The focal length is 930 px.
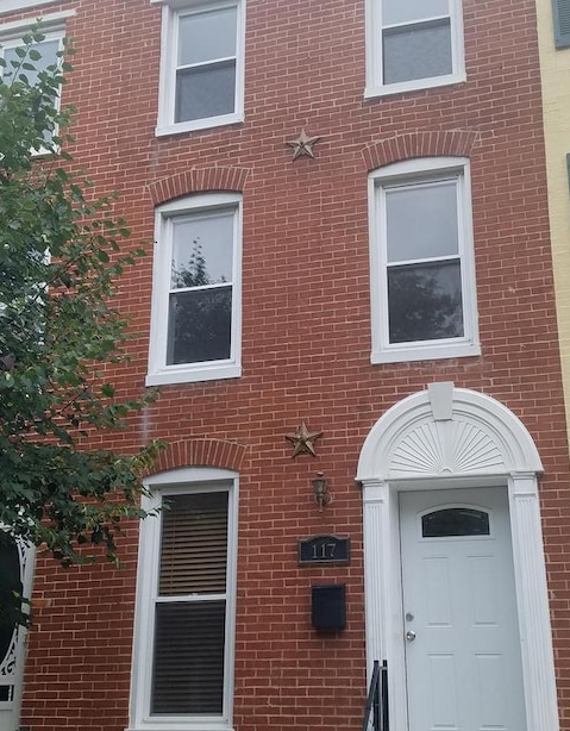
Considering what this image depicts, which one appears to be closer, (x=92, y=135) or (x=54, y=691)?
(x=54, y=691)

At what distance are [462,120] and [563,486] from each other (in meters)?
3.67

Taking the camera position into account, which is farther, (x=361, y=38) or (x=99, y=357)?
(x=361, y=38)

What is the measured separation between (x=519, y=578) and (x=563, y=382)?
1.70 metres

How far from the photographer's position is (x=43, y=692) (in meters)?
8.59

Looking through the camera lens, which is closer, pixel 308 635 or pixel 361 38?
pixel 308 635

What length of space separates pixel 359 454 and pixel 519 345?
1.70m

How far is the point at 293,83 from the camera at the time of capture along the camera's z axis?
975cm

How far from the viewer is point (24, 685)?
8.67 meters

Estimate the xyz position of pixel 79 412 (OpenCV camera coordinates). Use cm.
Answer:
(-167, 38, 760)

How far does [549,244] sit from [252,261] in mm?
2880

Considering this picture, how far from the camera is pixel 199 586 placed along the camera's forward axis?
8.65 metres

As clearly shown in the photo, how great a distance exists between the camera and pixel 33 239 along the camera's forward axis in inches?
276

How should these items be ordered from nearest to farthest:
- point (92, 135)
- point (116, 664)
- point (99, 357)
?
point (99, 357), point (116, 664), point (92, 135)

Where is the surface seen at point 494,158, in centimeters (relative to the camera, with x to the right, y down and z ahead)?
(198, -196, 874)

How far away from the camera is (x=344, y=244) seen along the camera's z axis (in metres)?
9.01

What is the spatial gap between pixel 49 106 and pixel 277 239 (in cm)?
262

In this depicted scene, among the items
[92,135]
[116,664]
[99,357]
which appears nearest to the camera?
[99,357]

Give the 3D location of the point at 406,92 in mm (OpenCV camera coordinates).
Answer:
(1217, -2739, 9265)

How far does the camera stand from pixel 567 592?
291 inches

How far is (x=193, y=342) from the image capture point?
30.9 ft

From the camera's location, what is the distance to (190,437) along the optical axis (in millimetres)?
8865

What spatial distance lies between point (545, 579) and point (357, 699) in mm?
1828
